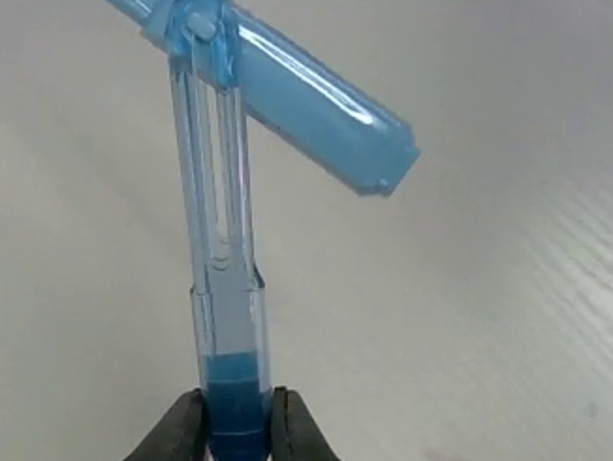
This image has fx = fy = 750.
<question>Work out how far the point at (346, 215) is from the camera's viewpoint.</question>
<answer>323 mm</answer>
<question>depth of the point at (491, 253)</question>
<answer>310 mm</answer>
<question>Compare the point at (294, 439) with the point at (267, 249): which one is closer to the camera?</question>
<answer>the point at (294, 439)</answer>
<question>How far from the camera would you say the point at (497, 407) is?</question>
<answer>300 mm</answer>
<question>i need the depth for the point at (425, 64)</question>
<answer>327 mm</answer>
